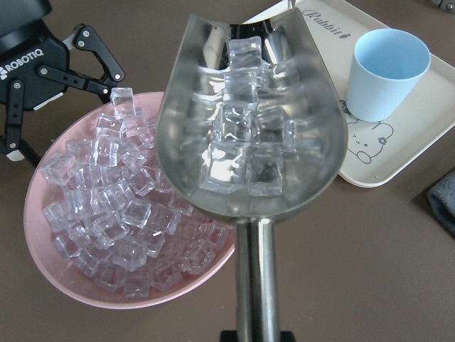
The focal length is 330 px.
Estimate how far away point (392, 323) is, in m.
0.295
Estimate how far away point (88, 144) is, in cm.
31.0
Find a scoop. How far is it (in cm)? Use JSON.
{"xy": [299, 89], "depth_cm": 17.0}
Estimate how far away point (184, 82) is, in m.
0.168
